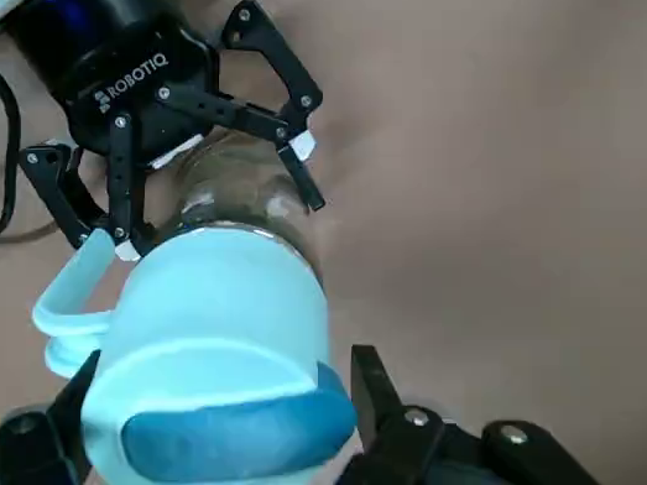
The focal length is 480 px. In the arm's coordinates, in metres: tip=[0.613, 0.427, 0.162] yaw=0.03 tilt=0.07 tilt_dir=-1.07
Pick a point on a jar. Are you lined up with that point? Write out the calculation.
Jar: pixel (246, 194)
Going straight down, the gripper lands at: (238, 358)
Error right in the image ≈ 0.003 m
Error up in the image ≈ 0.045 m
Image right, in the arm's axes = (cos(yaw), sin(yaw)) = (cos(0.03), sin(0.03)) = (1.000, 0.030)
Image up, in the arm's axes = (-sin(yaw), cos(yaw)) = (-0.030, 1.000)
Move = error right * image right + error up * image up = 0.003 * (1.000, 0.030) + 0.045 * (-0.030, 1.000) = (0.002, 0.045) m
Target = tip + move = (0.613, 0.427) + (0.002, 0.045) = (0.615, 0.472) m
Distance to move = sqrt(0.002^2 + 0.045^2) = 0.045 m
Lined up (within 0.02 m)? 0.045 >= 0.02, so no
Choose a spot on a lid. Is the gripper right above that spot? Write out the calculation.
Lid: pixel (207, 369)
Going straight down, the gripper lands at: (238, 358)
Error right in the image ≈ -0.005 m
Error up in the image ≈ 0.024 m (measured parallel to the ground, though from here the point appears below the landing spot)
Image right, in the arm's axes = (cos(yaw), sin(yaw)) = (cos(0.03), sin(0.03)) = (1.000, 0.030)
Image up, in the arm's axes = (-sin(yaw), cos(yaw)) = (-0.030, 1.000)
Move = error right * image right + error up * image up = -0.005 * (1.000, 0.030) + 0.024 * (-0.030, 1.000) = (-0.006, 0.024) m
Target = tip + move = (0.613, 0.427) + (-0.006, 0.024) = (0.607, 0.451) m
Distance to move = sqrt((-0.006)^2 + 0.024^2) = 0.025 m
Lined up (within 0.02 m)? 0.025 >= 0.02, so no
